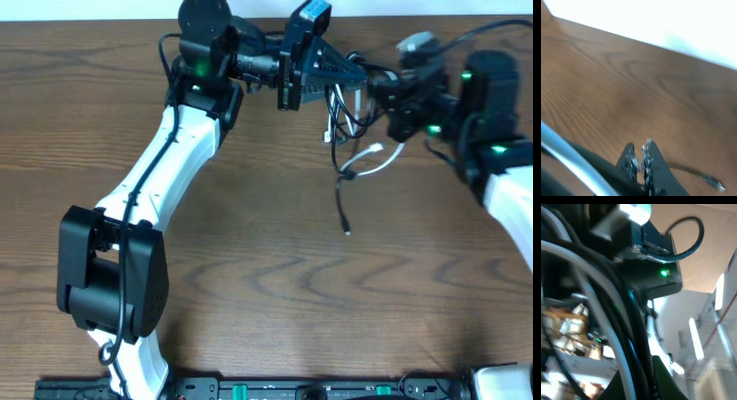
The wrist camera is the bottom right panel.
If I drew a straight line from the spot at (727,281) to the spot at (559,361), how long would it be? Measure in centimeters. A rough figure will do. approximately 318 centimeters
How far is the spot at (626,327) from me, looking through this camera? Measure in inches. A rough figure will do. approximately 3 inches
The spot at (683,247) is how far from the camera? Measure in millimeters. approximately 801 millimeters
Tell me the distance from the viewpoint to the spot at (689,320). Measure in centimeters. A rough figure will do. approximately 416 centimeters
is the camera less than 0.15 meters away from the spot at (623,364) yes
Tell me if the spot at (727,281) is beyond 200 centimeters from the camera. yes
